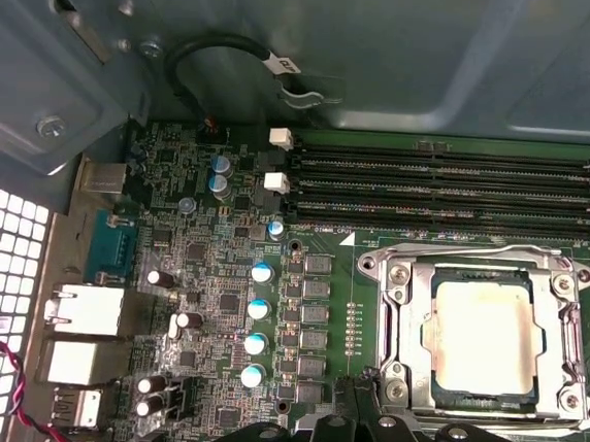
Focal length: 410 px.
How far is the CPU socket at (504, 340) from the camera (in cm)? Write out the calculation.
Real span ≈ 8.3 cm
Edges: (379, 339), (581, 341)
Apparent span = √((581 - 379)² + (341 - 339)²) = 202 px
Depth = focal length × real span / apparent span = 410 × 8.3 / 202 = 16.8 cm
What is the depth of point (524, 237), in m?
0.181
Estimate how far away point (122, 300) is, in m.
0.147
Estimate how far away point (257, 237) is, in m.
0.181
